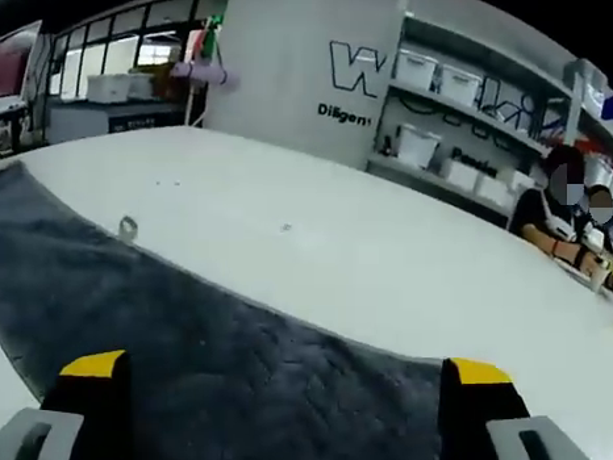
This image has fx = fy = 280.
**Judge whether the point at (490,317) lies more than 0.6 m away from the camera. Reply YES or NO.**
NO

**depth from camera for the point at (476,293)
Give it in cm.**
33.6

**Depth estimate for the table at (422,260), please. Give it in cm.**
38.7

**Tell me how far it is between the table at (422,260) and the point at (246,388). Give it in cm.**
32.3

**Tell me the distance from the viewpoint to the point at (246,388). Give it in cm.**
14.4

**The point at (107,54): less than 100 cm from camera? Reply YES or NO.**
NO

